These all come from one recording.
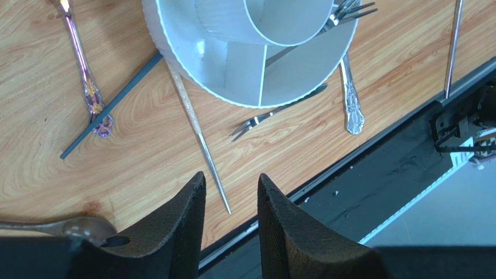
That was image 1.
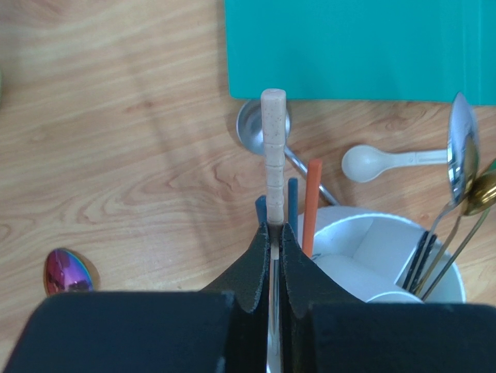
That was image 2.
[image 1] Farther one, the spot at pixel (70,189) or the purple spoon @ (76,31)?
The spot at pixel (70,189).
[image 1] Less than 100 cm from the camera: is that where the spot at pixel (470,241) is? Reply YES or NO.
YES.
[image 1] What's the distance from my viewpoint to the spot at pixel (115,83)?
27.3 cm.
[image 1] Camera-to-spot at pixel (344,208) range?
43.3 cm.
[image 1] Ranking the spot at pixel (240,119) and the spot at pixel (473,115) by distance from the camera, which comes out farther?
The spot at pixel (473,115).
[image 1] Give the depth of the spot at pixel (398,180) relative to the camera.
46.0 cm.
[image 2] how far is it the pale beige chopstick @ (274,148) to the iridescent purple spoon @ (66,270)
23.8 cm.
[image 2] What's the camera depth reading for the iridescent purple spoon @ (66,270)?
27.9 cm.
